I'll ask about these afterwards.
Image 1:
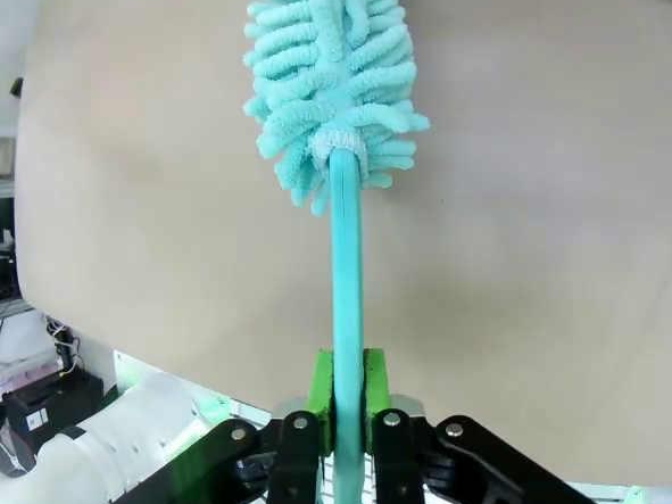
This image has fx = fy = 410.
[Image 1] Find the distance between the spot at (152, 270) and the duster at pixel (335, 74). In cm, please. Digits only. 33.8
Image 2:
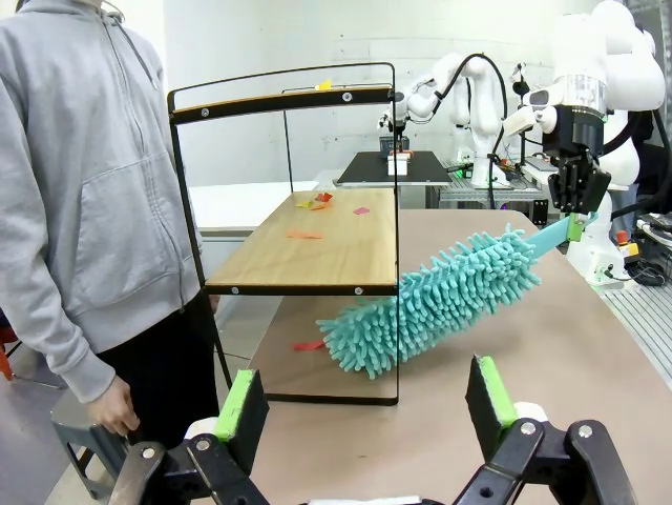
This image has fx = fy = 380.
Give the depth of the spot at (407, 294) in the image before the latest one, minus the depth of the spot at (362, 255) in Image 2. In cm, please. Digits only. -12.6
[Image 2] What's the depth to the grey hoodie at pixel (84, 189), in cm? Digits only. 43.9
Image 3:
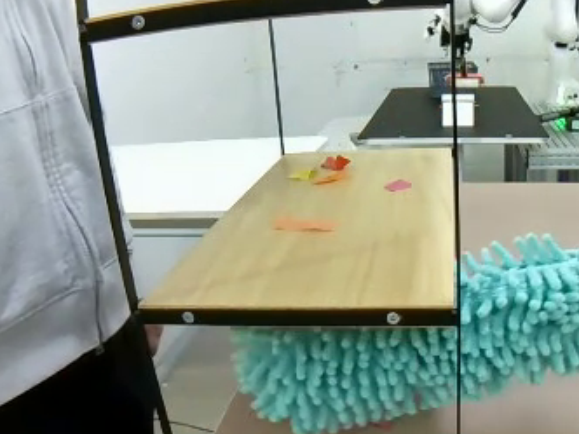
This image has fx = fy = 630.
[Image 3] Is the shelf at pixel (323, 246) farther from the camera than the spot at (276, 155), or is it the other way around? spot at (276, 155)
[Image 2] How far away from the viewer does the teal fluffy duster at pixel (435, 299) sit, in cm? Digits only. 41.8
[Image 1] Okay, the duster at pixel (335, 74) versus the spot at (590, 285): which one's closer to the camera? duster at pixel (335, 74)
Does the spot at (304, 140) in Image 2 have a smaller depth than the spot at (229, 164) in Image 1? no
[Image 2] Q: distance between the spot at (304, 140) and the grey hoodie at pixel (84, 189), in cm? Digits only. 320.9
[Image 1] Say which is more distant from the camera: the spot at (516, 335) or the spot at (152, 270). spot at (152, 270)
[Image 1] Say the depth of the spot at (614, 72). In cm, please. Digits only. 21.1
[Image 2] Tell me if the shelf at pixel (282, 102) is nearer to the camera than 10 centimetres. no
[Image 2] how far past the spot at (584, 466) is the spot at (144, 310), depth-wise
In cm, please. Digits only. 48.0
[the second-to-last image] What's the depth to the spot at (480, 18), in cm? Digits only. 279.0
